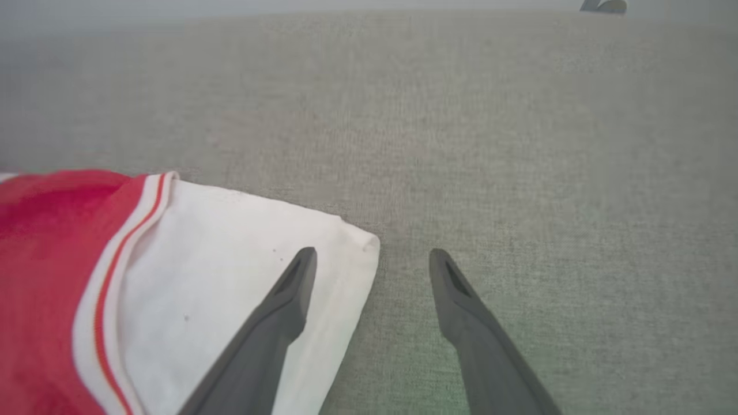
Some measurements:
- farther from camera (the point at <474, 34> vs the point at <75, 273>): the point at <474, 34>
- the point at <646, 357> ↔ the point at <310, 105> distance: 8 inches
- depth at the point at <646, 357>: 5 inches
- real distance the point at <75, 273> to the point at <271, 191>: 4 inches
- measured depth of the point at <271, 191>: 6 inches
